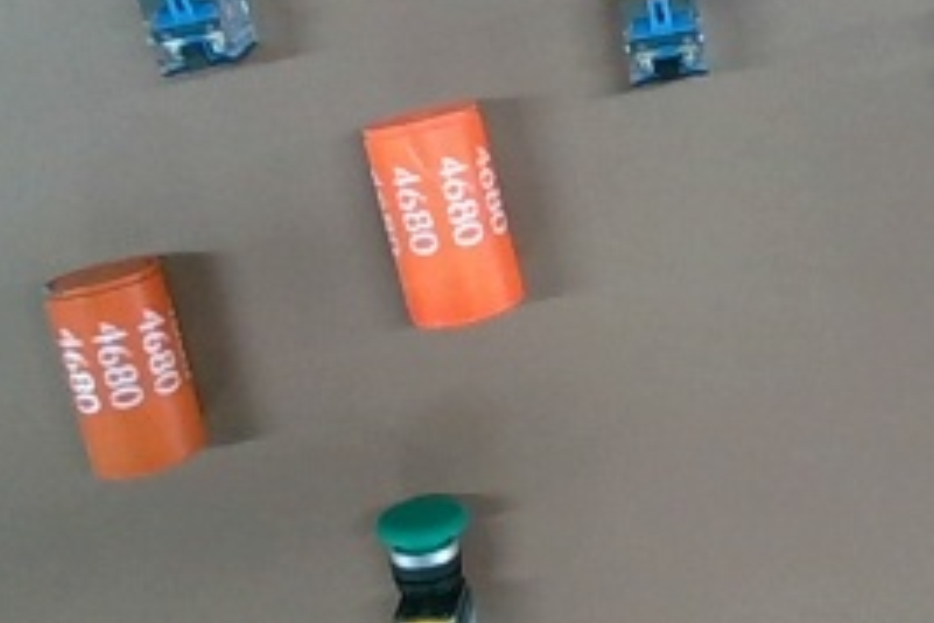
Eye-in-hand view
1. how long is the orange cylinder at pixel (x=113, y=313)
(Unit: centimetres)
About 8.3 centimetres.
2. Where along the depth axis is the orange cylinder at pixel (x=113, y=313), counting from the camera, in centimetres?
About 52.3 centimetres.
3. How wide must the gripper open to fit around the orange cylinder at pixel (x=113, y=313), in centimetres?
About 4.3 centimetres.
